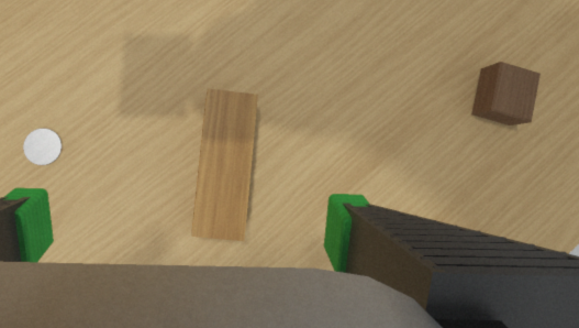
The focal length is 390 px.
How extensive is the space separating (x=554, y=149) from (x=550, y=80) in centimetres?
4.8

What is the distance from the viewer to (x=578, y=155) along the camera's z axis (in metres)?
0.314

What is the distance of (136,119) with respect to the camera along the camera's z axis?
238 millimetres

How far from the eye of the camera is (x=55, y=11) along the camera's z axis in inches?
8.91

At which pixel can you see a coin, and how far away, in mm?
(42,146), 221 mm

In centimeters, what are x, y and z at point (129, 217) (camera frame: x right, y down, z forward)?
(-10.2, 3.4, 23.6)

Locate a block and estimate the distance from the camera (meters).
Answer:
[224,165], 0.226 meters

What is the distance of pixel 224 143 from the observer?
22.6cm

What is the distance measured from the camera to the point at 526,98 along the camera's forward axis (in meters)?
0.283

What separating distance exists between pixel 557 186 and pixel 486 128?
0.063 m

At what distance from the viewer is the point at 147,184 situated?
239mm

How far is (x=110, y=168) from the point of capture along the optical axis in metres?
0.233

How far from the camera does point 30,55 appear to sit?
222mm

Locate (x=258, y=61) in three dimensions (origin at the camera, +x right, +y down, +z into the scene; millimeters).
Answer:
(-23, -69, 259)
